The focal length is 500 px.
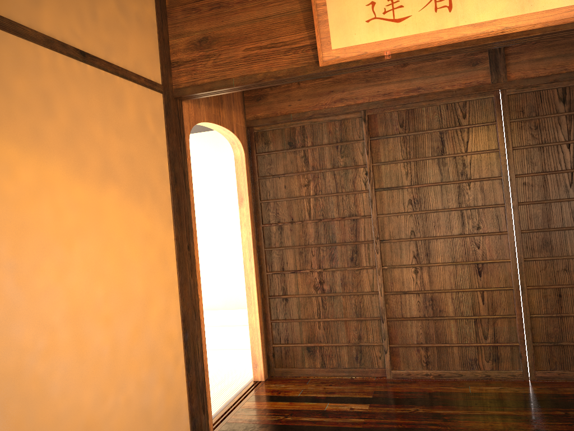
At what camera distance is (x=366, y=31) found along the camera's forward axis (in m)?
2.52

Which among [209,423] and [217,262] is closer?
[209,423]

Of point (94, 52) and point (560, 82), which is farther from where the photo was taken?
point (560, 82)

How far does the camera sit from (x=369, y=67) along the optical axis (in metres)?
2.60

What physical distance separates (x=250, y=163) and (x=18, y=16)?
2.31m

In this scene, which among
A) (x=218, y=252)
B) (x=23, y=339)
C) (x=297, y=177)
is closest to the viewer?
(x=23, y=339)

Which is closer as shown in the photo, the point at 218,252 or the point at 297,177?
the point at 297,177

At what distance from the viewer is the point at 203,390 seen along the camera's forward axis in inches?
114

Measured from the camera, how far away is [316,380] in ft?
12.4

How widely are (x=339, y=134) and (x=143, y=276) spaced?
1995 millimetres

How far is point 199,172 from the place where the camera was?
7.31 m

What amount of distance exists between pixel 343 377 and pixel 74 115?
2756 millimetres

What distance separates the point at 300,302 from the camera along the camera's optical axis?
3918mm

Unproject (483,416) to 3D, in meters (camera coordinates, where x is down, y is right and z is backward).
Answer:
(1.25, 1.15, -2.90)

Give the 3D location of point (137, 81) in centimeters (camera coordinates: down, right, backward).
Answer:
(-61, -76, -253)

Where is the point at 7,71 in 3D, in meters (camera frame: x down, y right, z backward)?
(-0.46, -0.99, -1.75)

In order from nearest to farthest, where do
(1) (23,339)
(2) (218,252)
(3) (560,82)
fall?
(1) (23,339), (3) (560,82), (2) (218,252)

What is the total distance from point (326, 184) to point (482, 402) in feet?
5.98

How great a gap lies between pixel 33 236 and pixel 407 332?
2.71 meters

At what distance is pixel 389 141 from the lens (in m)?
3.68

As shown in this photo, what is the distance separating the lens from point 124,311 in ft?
7.41

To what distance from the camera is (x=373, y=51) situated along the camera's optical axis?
8.30 feet

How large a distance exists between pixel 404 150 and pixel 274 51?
140 centimetres
